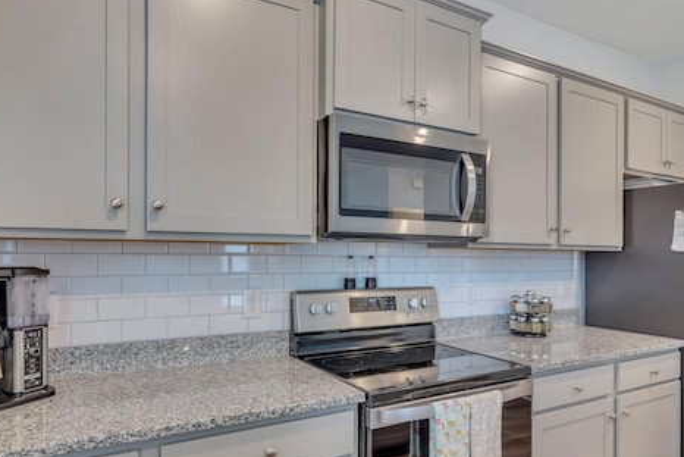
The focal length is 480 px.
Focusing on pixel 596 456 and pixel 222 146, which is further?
pixel 596 456

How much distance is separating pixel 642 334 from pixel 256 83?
7.93 ft

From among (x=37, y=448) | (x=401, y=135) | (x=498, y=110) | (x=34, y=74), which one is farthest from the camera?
(x=498, y=110)

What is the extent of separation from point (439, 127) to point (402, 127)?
210mm

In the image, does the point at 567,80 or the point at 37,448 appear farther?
the point at 567,80

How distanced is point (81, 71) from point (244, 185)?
564mm

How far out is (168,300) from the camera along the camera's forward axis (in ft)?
6.05

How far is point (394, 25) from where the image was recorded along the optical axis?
6.29 feet

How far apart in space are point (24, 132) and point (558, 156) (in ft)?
7.43

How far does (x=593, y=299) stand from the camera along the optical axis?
9.58 feet

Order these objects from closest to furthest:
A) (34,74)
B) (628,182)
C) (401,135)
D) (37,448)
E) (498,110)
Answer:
(37,448) → (34,74) → (401,135) → (498,110) → (628,182)

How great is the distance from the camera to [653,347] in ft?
7.55

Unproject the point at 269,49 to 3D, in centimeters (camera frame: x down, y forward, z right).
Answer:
(-62, 171, -25)

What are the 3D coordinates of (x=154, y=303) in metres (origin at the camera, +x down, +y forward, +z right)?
(0.28, 1.82, -0.70)

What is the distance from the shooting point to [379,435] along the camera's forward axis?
1509 mm

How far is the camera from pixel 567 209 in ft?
8.13

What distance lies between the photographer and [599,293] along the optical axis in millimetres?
2885

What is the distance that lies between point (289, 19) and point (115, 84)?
0.64m

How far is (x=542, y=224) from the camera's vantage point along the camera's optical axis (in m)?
2.39

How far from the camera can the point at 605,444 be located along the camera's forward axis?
2.13m

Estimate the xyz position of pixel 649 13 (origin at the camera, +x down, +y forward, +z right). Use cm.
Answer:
(-124, 282, 179)

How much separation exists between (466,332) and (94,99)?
197 cm

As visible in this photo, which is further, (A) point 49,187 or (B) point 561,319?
(B) point 561,319
